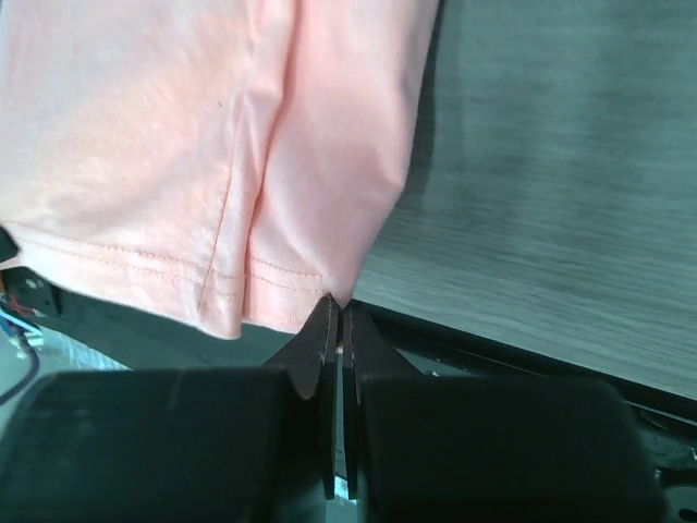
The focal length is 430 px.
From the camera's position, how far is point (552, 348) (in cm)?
17.0

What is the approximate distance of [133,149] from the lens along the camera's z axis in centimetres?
17.8

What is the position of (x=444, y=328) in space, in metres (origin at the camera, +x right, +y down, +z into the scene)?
(0.043, 0.030, 0.192)

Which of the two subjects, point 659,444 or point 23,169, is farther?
point 23,169

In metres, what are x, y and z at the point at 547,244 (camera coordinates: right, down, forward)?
(0.073, -0.006, 0.157)

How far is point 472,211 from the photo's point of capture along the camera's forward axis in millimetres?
166

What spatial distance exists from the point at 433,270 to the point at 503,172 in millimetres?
50

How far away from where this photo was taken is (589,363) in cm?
16.5

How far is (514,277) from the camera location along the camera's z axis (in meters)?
0.167

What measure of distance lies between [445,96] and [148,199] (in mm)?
124

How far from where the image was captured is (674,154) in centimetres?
12.9

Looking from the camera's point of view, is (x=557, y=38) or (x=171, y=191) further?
(x=171, y=191)

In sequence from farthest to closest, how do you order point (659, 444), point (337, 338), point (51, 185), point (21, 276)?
point (21, 276)
point (51, 185)
point (659, 444)
point (337, 338)

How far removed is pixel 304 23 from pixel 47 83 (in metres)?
0.131

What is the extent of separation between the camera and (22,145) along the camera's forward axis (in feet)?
0.633

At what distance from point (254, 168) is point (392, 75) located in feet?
0.190

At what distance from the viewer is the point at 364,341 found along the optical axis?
103 millimetres
